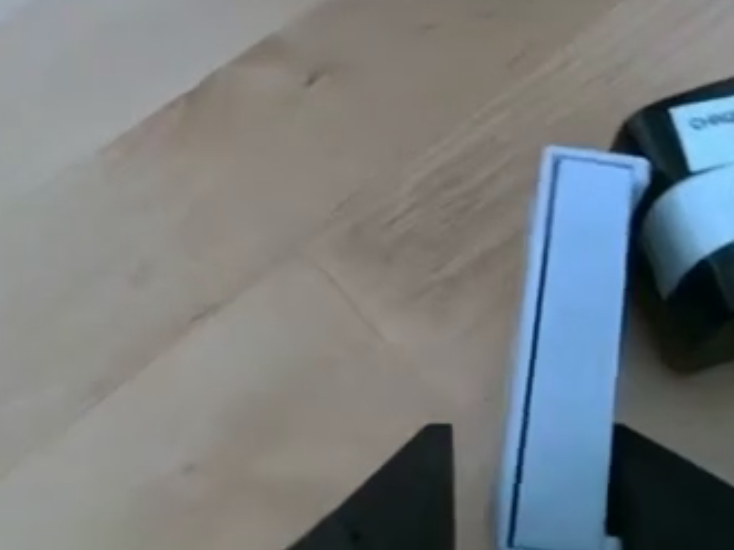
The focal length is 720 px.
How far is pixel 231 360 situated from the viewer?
138 millimetres

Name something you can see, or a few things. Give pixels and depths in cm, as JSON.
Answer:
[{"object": "pale blue flat bar", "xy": [564, 338], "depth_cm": 9.3}]

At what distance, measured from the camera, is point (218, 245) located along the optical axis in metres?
0.149

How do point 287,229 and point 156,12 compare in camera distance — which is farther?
point 156,12

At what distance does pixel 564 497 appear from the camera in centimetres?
8.6

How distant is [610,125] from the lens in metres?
0.150

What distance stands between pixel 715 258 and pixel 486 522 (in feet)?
0.188

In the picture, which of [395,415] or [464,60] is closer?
[395,415]

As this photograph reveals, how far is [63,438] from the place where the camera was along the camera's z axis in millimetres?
136

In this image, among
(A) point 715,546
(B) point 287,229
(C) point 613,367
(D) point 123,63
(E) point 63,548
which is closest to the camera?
(A) point 715,546

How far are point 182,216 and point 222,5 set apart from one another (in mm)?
56

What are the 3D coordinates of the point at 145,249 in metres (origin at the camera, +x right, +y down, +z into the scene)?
(-0.044, -0.005, 0.151)

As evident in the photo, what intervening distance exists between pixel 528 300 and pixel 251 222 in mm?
72

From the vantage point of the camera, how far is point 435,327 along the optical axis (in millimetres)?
136

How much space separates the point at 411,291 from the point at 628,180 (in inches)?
1.96

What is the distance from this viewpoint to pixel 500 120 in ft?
0.505

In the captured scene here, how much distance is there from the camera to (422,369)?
0.435 ft

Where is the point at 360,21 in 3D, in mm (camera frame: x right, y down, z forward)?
(-1, -58, 170)
